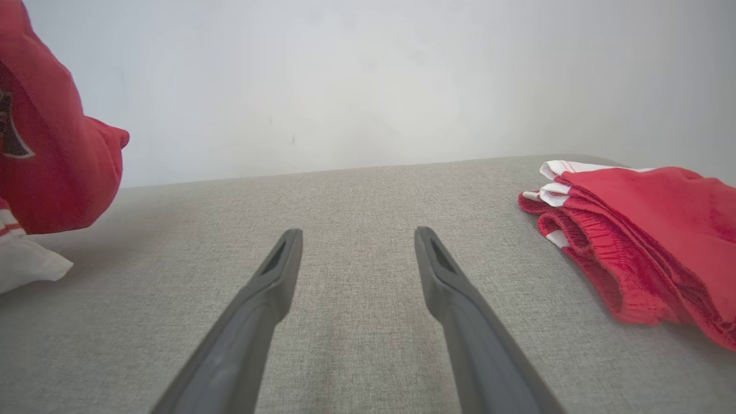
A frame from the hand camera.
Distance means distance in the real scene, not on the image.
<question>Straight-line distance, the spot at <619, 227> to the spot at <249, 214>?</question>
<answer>11.8in</answer>
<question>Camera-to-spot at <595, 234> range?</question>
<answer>7.0in</answer>
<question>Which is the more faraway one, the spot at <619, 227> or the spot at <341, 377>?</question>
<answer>The spot at <619, 227></answer>
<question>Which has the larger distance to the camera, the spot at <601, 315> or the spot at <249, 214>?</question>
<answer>The spot at <249, 214></answer>
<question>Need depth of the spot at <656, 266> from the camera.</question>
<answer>6.1in</answer>
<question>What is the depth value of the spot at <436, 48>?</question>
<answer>17.6in</answer>
